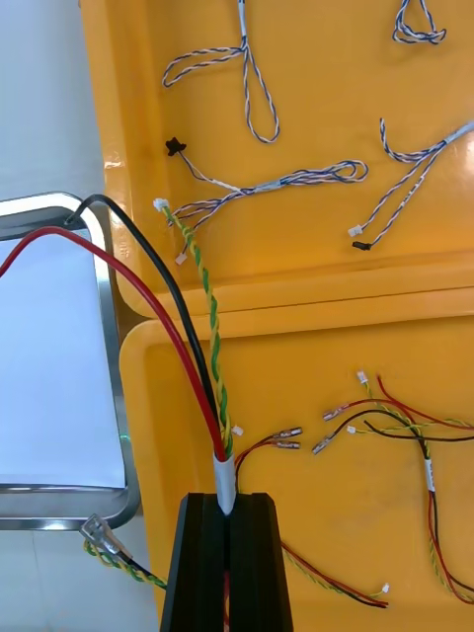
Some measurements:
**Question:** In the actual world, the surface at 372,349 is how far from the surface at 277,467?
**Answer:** I'd say 11.7 centimeters.

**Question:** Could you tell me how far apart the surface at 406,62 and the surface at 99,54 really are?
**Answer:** About 19.7 centimeters.

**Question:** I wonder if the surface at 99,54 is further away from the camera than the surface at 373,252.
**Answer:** no

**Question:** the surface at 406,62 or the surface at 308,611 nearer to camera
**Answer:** I'd say the surface at 406,62.

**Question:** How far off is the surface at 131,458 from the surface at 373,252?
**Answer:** It's about 23.2 centimeters.

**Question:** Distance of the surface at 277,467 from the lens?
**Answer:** I'd estimate 30.2 centimeters.

